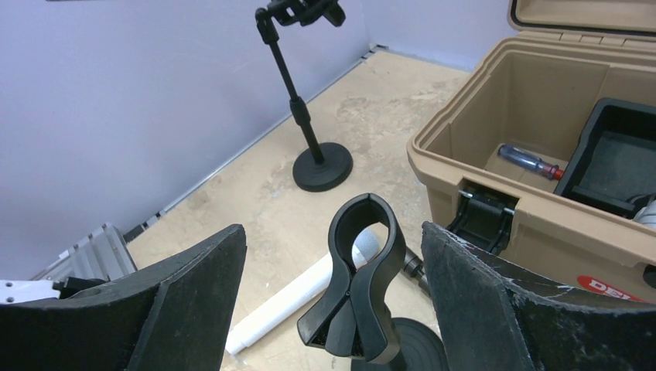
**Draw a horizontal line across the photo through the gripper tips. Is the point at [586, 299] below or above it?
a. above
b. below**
b

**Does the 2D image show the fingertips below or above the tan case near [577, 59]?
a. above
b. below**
b

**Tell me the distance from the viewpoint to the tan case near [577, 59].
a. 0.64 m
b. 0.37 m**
b

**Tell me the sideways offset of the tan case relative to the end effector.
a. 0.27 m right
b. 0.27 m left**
a

